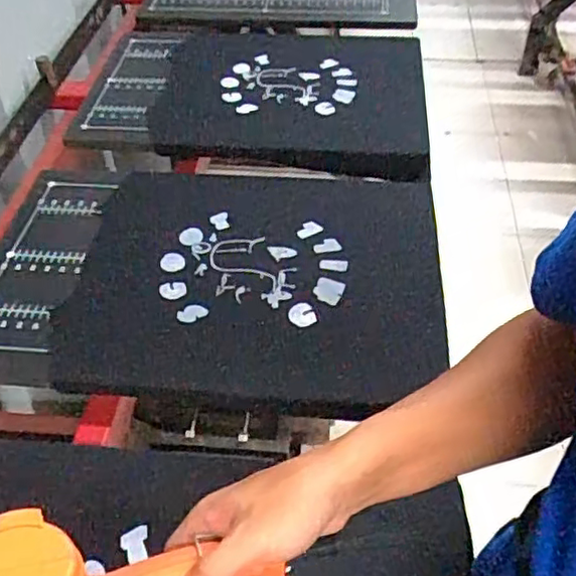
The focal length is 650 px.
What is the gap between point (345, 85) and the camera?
4.066 ft

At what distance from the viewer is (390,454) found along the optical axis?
1.380 ft

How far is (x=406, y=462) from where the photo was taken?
427mm

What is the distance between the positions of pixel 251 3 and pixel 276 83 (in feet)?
1.16

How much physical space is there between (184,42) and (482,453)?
46.51 inches

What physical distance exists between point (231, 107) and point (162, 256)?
16.29 inches

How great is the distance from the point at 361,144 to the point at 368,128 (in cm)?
3.3

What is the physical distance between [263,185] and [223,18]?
0.64 m

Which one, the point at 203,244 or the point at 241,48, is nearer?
the point at 203,244

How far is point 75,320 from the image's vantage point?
81.8 cm

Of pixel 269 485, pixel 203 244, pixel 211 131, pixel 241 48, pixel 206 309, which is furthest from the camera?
pixel 241 48

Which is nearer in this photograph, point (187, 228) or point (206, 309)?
point (206, 309)

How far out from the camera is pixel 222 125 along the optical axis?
1163mm

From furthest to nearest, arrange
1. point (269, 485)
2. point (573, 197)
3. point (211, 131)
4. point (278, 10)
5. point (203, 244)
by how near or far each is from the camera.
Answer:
point (573, 197), point (278, 10), point (211, 131), point (203, 244), point (269, 485)

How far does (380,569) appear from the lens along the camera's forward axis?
564 millimetres

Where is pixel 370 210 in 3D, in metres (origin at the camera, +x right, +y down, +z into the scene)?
(0.115, -0.108, 0.924)

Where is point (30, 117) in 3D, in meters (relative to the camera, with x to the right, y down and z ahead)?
(-0.474, -0.314, 1.198)

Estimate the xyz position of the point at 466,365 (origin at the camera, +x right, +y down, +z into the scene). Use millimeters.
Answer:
(130, 56, 477)

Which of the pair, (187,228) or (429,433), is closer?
(429,433)

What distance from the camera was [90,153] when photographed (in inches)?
44.28

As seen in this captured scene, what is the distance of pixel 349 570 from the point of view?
1.858 feet

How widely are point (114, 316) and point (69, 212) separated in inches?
9.26

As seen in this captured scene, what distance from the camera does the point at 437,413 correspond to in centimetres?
44.1
